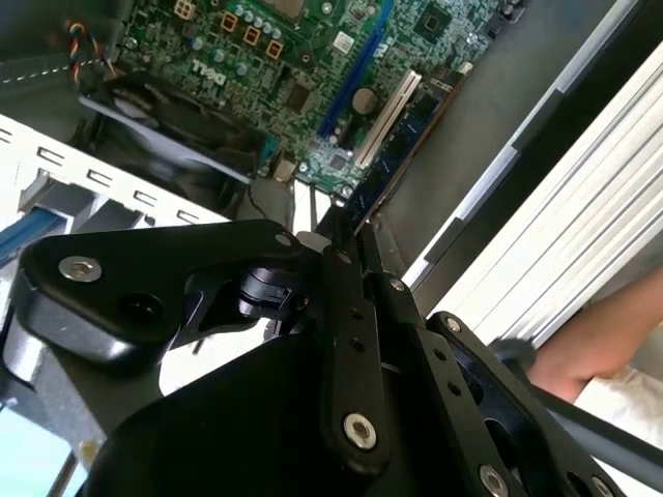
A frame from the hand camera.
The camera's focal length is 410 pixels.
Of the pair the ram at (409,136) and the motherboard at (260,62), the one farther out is the motherboard.
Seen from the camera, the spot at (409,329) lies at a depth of 0.10 meters.
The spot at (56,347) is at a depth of 0.07 meters.
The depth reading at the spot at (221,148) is 0.24 meters.
